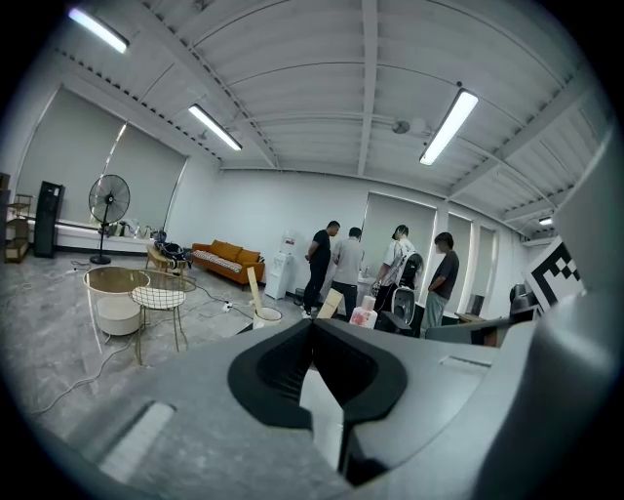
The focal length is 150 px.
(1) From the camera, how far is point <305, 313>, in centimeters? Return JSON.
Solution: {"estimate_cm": 224.0}
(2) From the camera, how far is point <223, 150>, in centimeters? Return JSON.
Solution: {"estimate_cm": 307.7}
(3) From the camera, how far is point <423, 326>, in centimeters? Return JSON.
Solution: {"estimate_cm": 161.9}
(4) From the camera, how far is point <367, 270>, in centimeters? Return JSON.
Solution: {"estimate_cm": 274.3}
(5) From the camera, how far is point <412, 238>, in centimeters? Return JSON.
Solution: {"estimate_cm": 276.1}
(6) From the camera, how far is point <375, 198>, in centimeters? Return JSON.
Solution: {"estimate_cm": 295.6}
